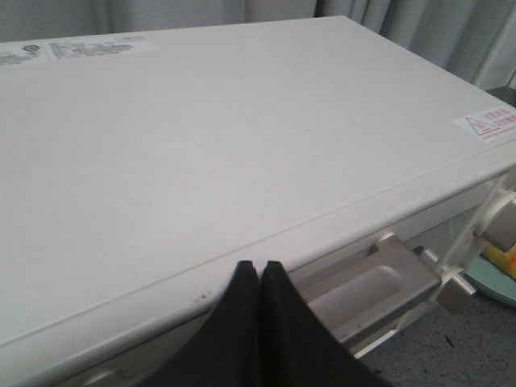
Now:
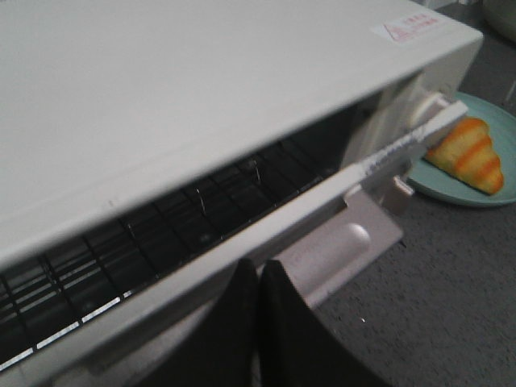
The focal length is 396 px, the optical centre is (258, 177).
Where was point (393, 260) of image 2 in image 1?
[439, 360]
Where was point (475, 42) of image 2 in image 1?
out of view
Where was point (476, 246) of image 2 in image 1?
out of view
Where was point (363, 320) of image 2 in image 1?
out of view
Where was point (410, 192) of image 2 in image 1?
[471, 291]
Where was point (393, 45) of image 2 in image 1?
[478, 141]
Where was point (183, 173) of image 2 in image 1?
hidden
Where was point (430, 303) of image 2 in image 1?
out of view
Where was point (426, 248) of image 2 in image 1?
[476, 352]
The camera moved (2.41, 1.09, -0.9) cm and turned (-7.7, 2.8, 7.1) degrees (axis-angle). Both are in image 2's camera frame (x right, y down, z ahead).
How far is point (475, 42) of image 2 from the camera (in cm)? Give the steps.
Match in image 1: out of view, so can't triangulate
Estimated depth ≈ 22.4 cm
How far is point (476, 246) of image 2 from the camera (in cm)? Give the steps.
Match in image 1: out of view, so can't triangulate
Estimated depth ≈ 37.5 cm
